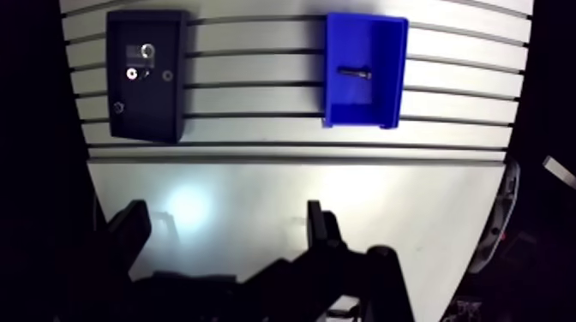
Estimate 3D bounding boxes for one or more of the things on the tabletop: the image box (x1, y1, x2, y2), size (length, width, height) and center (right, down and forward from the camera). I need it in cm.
blue plastic bin: [324, 13, 408, 128]; [15.8, 10.4, 7.7]; [9.9, -12.3, 43.2] cm

